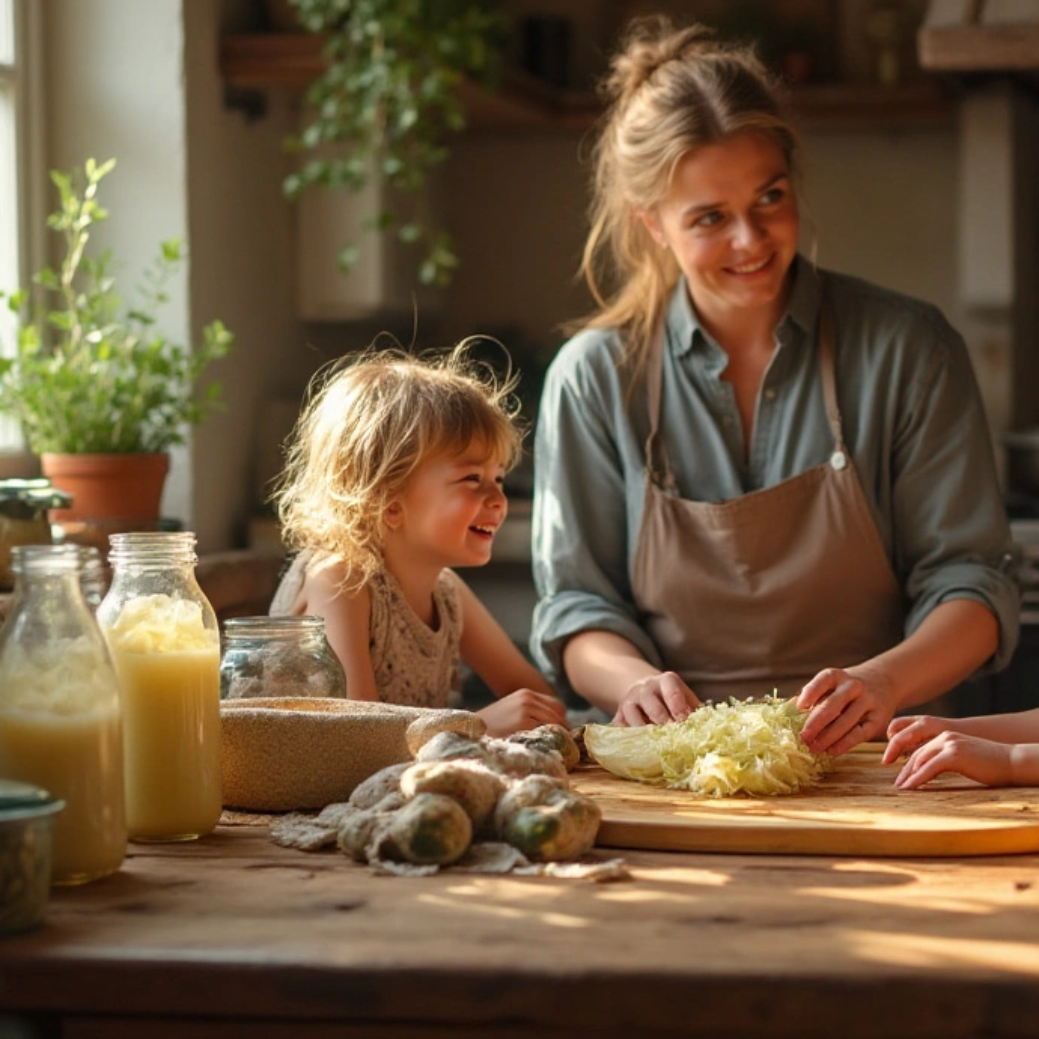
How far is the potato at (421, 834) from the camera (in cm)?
144.3
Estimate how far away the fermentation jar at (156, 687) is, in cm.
156.2
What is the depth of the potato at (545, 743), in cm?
172.1
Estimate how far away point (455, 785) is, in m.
1.498
